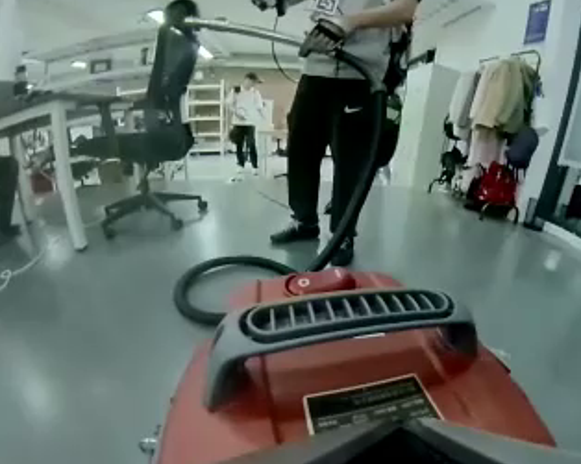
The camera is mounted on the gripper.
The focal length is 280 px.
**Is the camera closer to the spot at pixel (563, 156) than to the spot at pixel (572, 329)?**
no

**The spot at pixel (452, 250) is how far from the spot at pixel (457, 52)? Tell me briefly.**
Around 307 centimetres, point to point.

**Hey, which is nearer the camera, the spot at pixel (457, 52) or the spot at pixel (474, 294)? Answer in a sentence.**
It looks like the spot at pixel (474, 294) is nearer.

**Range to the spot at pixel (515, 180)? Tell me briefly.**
Somewhere near 185 centimetres.

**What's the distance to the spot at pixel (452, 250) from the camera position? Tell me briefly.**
129 centimetres.

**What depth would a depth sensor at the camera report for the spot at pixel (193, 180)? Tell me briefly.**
Close to 299 centimetres.

